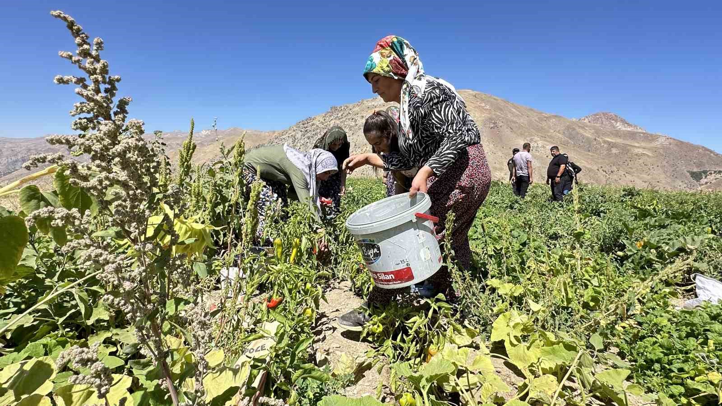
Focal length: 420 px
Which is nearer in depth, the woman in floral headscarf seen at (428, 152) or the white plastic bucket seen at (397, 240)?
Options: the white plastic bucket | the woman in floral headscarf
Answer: the white plastic bucket
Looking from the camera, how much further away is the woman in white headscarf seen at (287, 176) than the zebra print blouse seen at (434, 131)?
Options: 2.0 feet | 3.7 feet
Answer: 3.7 feet
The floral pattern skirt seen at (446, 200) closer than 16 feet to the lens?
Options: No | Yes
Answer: Yes
